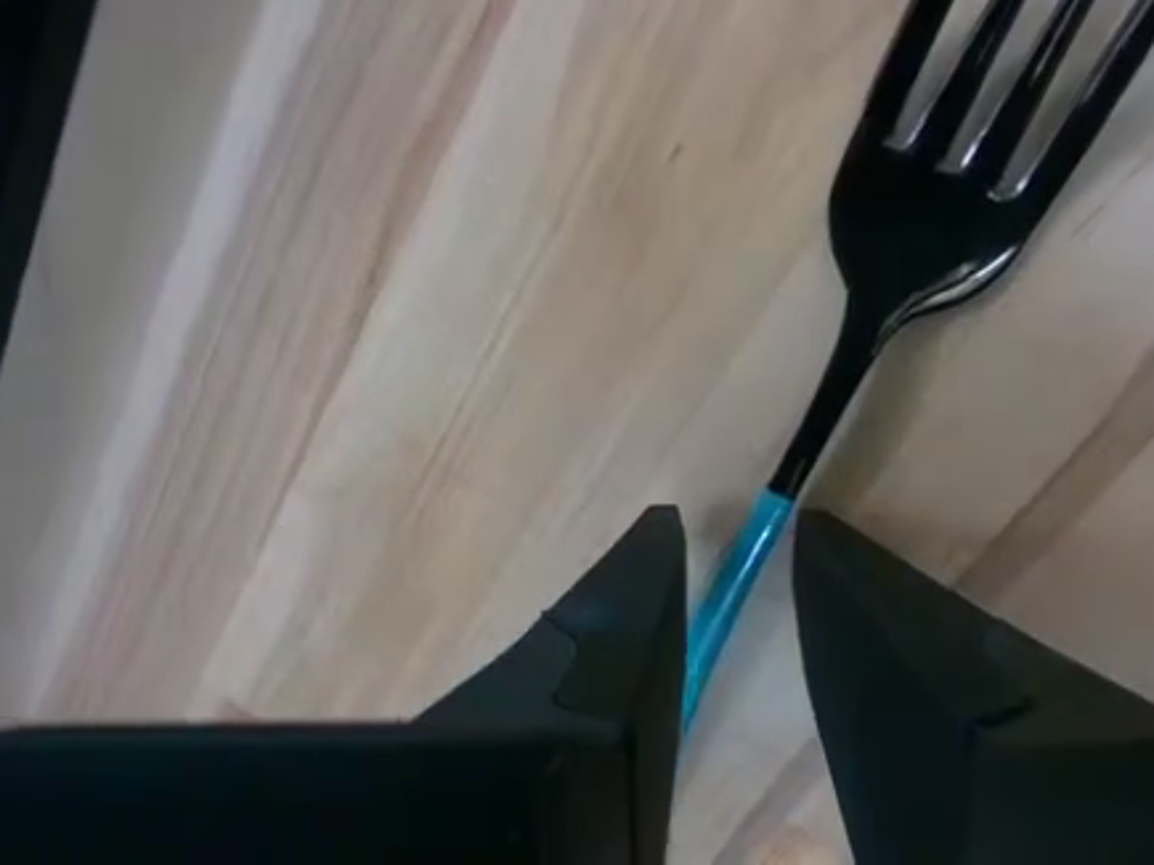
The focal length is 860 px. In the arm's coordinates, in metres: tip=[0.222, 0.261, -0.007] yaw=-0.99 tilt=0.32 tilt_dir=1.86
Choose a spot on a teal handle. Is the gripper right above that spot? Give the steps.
Teal handle: at (736, 579)
Where the gripper would land: (743, 542)
Gap right in the image ≈ -0.001 m
Gap up in the image ≈ -0.005 m
Image right, in the arm's axes = (cos(yaw), sin(yaw)) = (cos(-0.99), sin(-0.99)) = (0.549, -0.836)
Image up, in the arm's axes = (-sin(yaw), cos(yaw)) = (0.836, 0.549)
Move = gap right × image right + gap up × image up = -0.001 × (0.549, -0.836) + (-0.005) × (0.836, 0.549) = (-0.005, -0.002) m
Target = tip + move = (0.222, 0.261) + (-0.005, -0.002) = (0.217, 0.259) m
Distance to move = √((-0.005)² + (-0.002)²) = 0.005 m
Lined up (within 0.02 m)? 0.005 < 0.02, so yes
